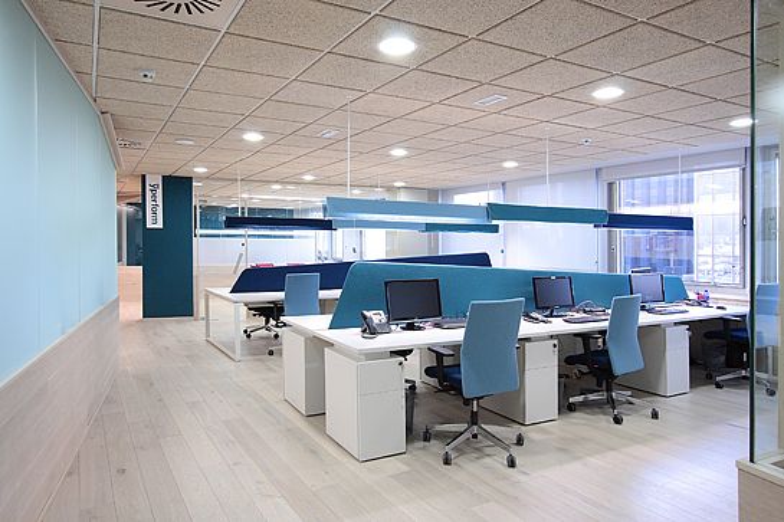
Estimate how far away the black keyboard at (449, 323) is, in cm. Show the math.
Opposite edges: (432, 323), (465, 323)
Physical size across the view ≈ 27.2 cm
Size in pixels = 465 - 432 = 33 px
Focal length ≈ 530 px
Depth = focal length · physical size / size in pixels = 530 · 27.2 / 33 = 436.8 cm
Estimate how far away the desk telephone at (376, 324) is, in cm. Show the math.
Opposite edges: (362, 329), (391, 329)
Physical size across the view ≈ 21.6 cm
Size in pixels = 391 - 362 = 29 px
Depth = focal length · physical size / size in pixels = 530 · 21.6 / 29 = 394.8 cm
